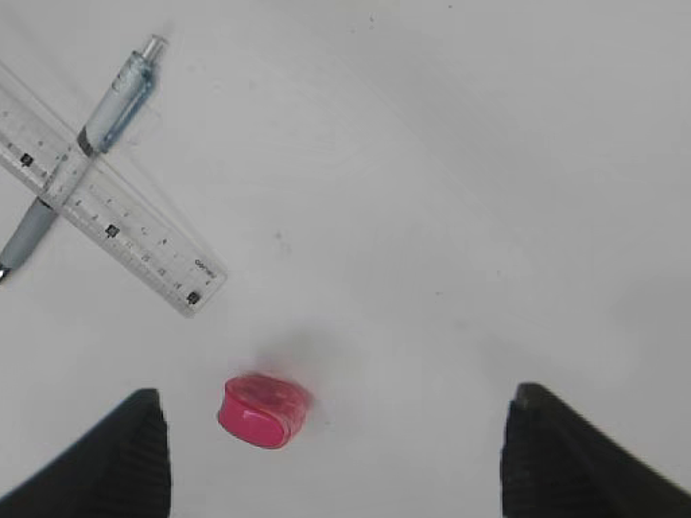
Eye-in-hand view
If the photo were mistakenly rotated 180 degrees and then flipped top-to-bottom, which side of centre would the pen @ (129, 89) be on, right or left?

right

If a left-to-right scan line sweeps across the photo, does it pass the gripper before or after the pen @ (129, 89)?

after

